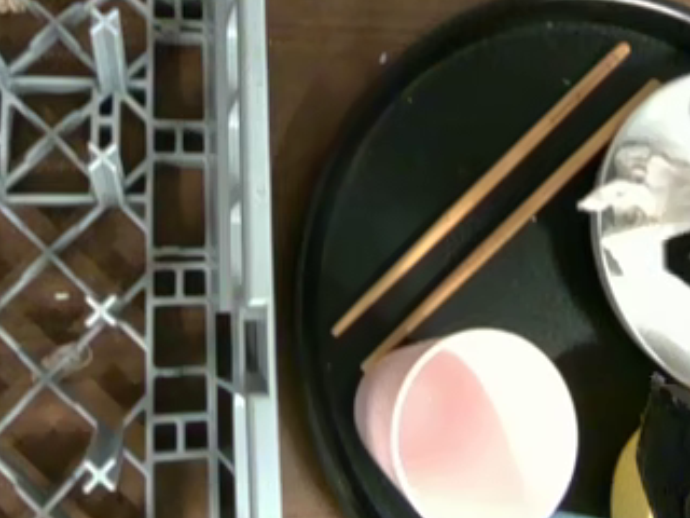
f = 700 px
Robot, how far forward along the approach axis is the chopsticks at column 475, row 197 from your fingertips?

About 26.1 cm

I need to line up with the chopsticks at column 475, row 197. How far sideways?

Right: 9.1 cm

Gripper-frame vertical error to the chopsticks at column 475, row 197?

Down: 10.0 cm

